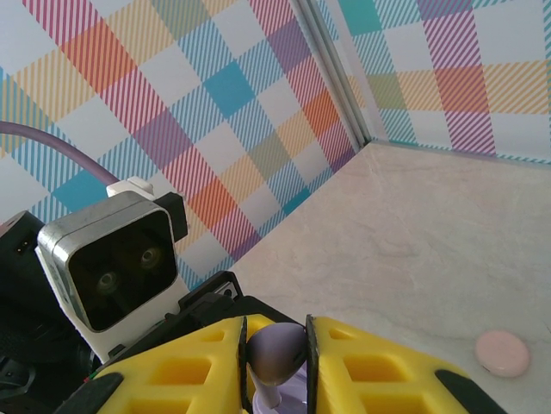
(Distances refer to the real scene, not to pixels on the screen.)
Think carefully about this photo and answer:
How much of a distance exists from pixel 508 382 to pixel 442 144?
494 millimetres

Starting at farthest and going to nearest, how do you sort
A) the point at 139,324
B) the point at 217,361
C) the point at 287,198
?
1. the point at 287,198
2. the point at 139,324
3. the point at 217,361

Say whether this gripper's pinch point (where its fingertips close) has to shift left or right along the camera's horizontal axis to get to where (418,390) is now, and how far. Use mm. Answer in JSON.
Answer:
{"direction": "right", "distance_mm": 23}

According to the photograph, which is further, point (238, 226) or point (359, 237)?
point (238, 226)

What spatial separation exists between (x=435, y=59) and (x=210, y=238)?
574 millimetres

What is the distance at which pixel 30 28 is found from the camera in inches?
20.74

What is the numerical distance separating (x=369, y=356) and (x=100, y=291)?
98 millimetres

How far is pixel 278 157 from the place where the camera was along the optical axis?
81.3 cm

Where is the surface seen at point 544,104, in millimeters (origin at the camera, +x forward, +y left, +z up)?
(505, -412, 156)

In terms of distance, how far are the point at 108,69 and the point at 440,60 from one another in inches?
23.01

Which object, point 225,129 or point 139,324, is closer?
point 139,324

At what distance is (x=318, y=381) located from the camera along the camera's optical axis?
6.7 centimetres

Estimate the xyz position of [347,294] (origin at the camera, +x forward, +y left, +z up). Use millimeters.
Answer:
(544, -122, -139)

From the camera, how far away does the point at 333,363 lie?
0.213 ft

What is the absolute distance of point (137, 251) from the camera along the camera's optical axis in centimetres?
12.9

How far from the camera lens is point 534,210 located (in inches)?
19.33

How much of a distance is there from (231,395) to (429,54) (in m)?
0.683

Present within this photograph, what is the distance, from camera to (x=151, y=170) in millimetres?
673

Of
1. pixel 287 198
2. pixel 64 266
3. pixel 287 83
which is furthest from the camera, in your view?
pixel 287 198

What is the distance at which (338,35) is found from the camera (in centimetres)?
73.9

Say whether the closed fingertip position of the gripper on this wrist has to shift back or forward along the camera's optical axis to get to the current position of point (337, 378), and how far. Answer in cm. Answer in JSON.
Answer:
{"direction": "back", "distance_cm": 3.3}

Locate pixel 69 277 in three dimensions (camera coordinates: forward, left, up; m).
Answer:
(0.110, 0.066, -0.023)

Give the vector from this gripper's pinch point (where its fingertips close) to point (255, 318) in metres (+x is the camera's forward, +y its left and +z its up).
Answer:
(0.057, 0.009, -0.014)

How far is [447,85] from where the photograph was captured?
611mm

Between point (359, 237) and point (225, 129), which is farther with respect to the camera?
point (225, 129)

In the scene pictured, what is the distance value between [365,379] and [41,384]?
232mm

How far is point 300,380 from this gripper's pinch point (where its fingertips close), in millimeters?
58
